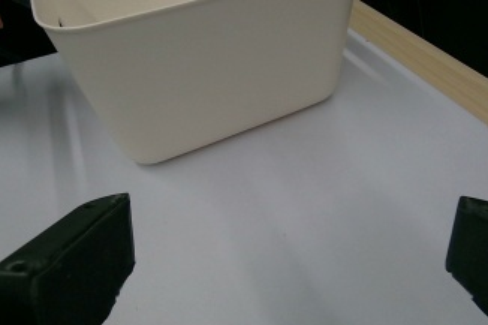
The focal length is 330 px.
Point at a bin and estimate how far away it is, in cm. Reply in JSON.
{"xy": [192, 69], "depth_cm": 25.4}
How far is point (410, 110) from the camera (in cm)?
35.2
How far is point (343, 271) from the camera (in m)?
0.246
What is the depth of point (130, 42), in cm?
21.8
